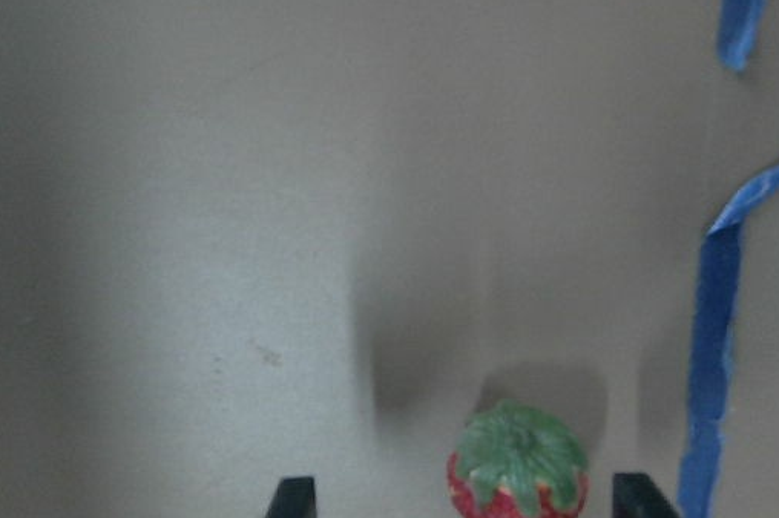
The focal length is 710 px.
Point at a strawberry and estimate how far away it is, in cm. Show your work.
Position in the image: (517, 466)
Opposite edges: (457, 446), (582, 508)
Apparent span = sqrt((582 - 457)^2 + (508 - 446)^2) = 140 px
Actual span: about 3.2 cm
Depth = focal length * actual span / apparent span = 710 * 3.2 / 140 = 16.2 cm
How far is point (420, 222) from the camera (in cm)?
17.4
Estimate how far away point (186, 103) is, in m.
0.173
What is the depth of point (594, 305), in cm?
17.5
